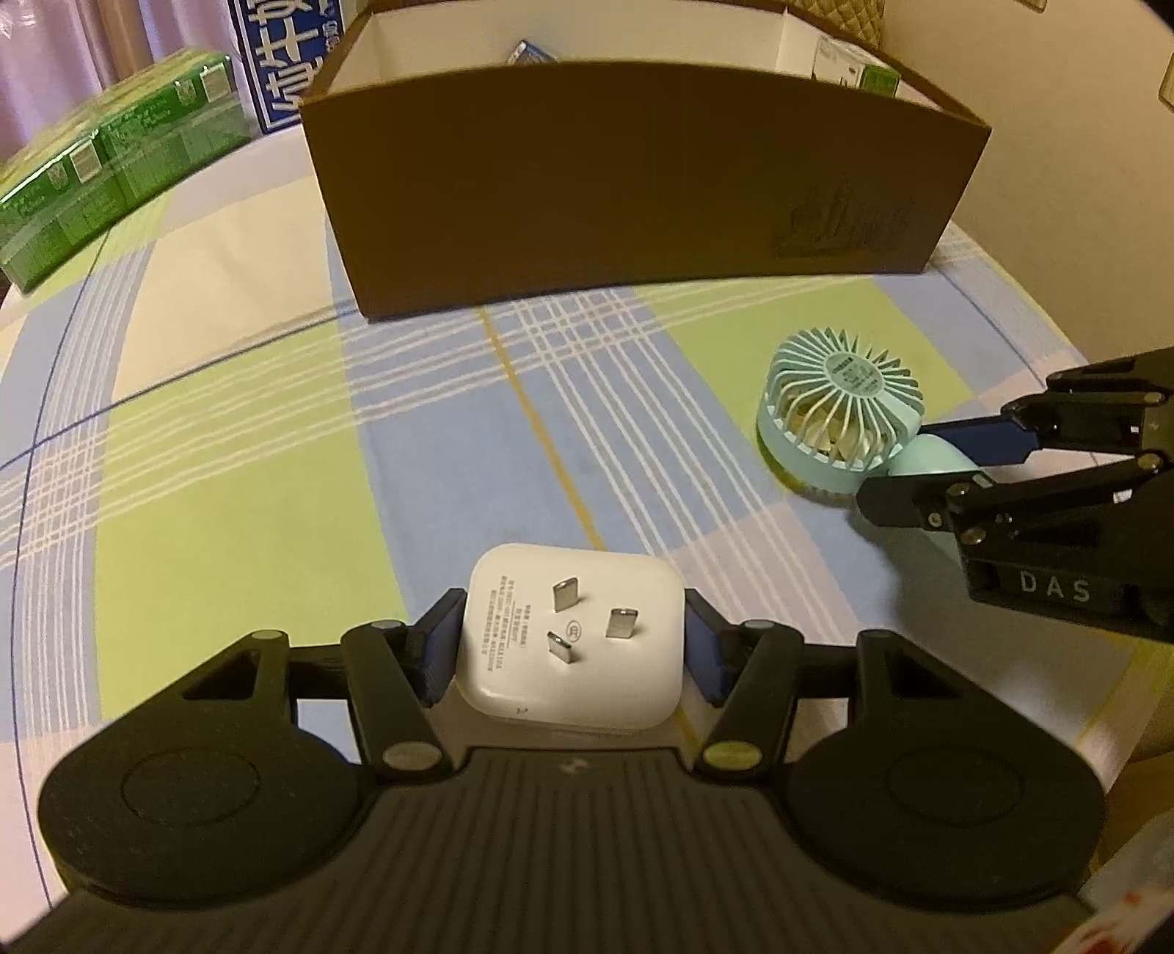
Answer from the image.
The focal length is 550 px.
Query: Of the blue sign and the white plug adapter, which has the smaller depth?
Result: white plug adapter
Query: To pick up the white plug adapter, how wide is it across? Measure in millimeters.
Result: 55
